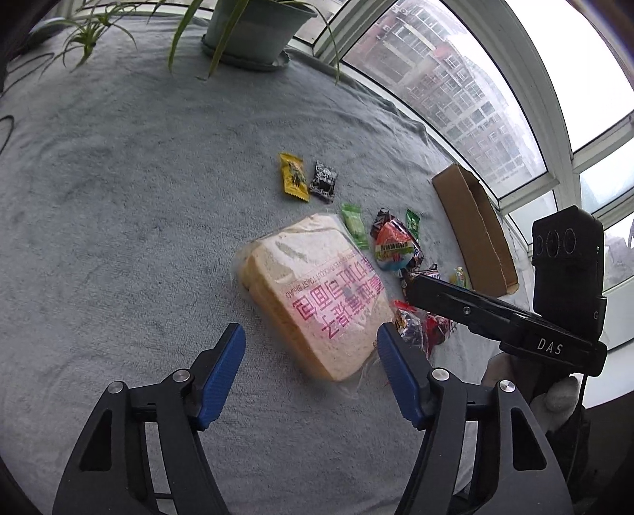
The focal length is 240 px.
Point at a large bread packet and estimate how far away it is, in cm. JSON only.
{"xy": [324, 297], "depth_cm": 14.3}
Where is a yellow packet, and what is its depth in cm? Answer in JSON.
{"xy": [293, 176], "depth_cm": 21.0}
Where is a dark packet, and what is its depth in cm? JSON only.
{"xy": [322, 185], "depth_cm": 23.0}
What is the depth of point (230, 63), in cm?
23.5
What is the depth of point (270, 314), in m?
0.148
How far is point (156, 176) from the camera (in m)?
0.149
